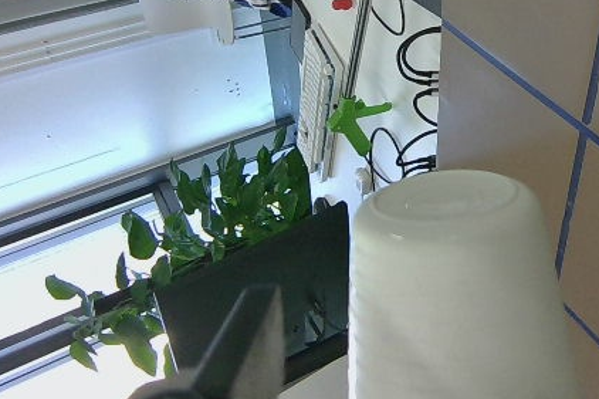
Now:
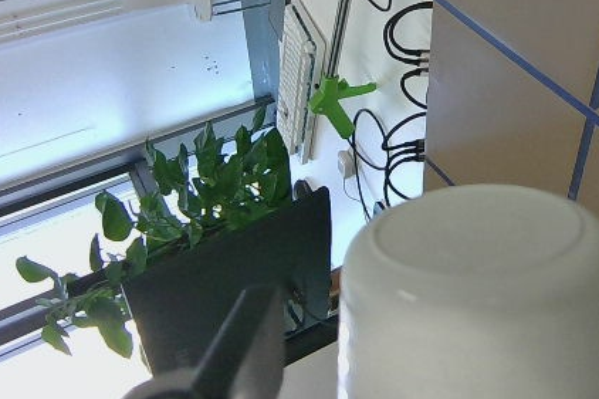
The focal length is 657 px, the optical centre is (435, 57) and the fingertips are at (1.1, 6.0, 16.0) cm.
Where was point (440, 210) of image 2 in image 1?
[425, 186]
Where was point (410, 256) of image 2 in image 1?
[399, 212]
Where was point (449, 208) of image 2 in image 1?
[431, 184]
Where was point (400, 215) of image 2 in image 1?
[395, 190]
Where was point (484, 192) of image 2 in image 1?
[458, 174]
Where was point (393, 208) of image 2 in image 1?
[391, 187]
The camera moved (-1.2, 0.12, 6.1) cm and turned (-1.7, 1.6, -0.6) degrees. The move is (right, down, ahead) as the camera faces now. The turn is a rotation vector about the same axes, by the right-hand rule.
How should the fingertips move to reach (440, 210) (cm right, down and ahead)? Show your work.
Same point in image 1: (425, 186)
Lens distortion: small
Without the rotation = (425, 186) rotated by (1.7, -1.6, 0.6) degrees = (405, 166)
Shift in y = 166 − 210 = -44 px
Pixels from centre = 166 − 57 = 109 px
Depth = (focal length × move down − pixels from centre × move ahead) / shift = (657 × 0.12 − 109 × 6.1) / (-44) = (78.84 − 664.9) / (-44) = -586.06 / (-44) = 13.3 cm
Right of the camera = (x − centre x) × depth / focal length = (440 − 435) × 13.3 / 657 = 0.1 cm
Down from the camera = (y − centre y) × depth / focal length = (210 − 57) × 13.3 / 657 = 3.1 cm
From the fingertips = (right, down, depth) − fingertips = (0.1, 3.1, 13.3) − (1.1, 6.0, 16.0) = (-1.0, -2.9, -2.7) cm
Between the fingers? no
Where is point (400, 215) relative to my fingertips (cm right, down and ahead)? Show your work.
Same point in image 1: (395, 190)
Lens distortion: small
Without the rotation = (395, 190) rotated by (1.7, -1.6, 0.6) degrees = (376, 170)
Shift in y = 170 − 215 = -45 px
Pixels from centre = 170 − 57 = 113 px
Depth = (focal length × move down − pixels from centre × move ahead) / shift = (657 × 0.12 − 113 × 6.1) / (-45) = (78.84 − 689.3) / (-45) = -610.46 / (-45) = 13.6 cm
Right of the camera = (x − centre x) × depth / focal length = (400 − 435) × 13.6 / 657 = -0.7 cm
Down from the camera = (y − centre y) × depth / focal length = (215 − 57) × 13.6 / 657 = 3.3 cm
From the fingertips = (right, down, depth) − fingertips = (-0.7, 3.3, 13.6) − (1.1, 6.0, 16.0) = (-1.8, -2.7, -2.4) cm
Between the fingers? no
